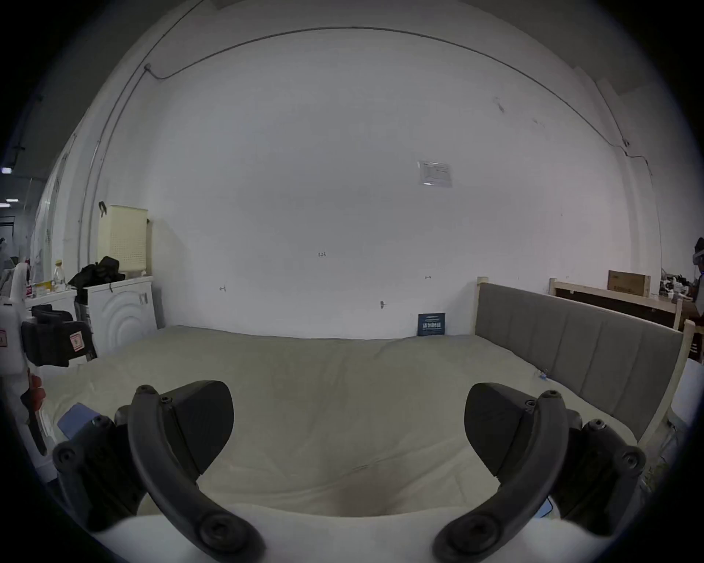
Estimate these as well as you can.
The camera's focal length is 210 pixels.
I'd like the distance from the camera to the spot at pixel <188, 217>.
1.082 metres or so.
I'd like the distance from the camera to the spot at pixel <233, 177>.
1.067 metres or so.
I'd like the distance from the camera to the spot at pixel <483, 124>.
1.048 metres or so.
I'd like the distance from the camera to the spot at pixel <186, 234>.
1.093 metres or so.
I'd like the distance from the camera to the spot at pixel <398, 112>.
1.043 metres or so.
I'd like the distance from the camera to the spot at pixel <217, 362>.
0.720 metres or so.
